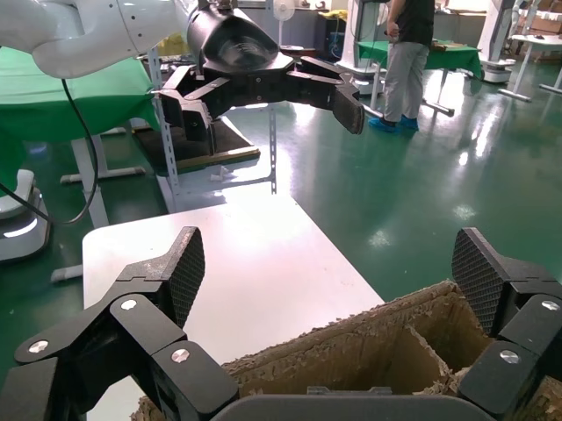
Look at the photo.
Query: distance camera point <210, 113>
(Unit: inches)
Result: 11.2
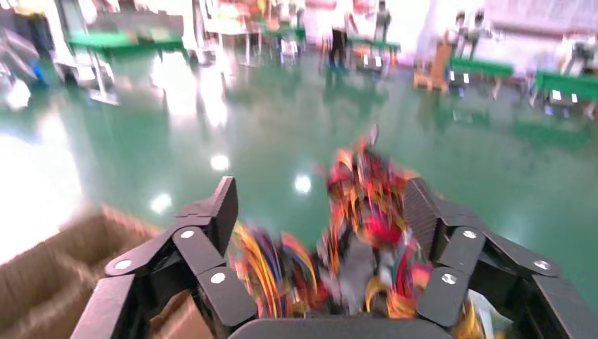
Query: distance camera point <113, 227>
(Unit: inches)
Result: 20.3
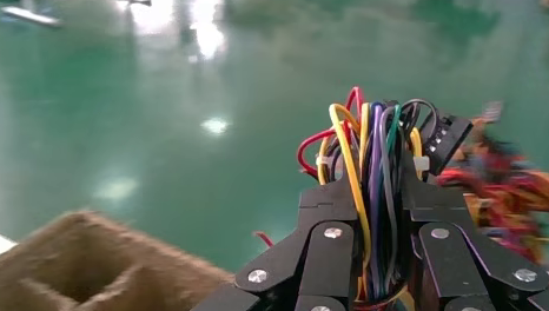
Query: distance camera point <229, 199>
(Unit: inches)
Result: 87.2
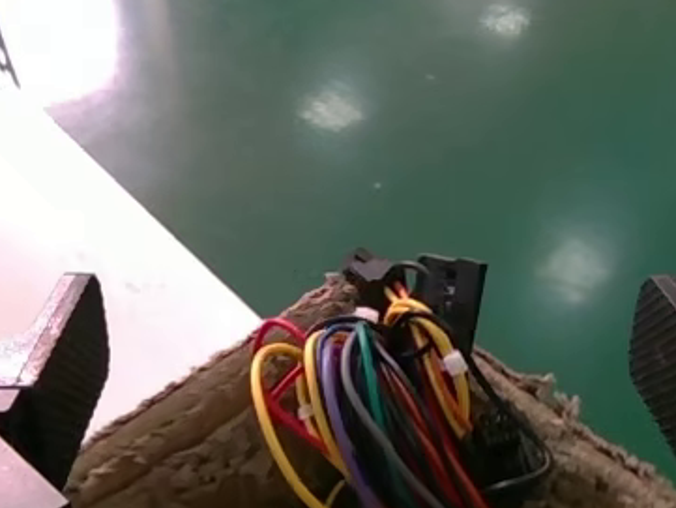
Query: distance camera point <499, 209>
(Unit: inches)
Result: 66.2
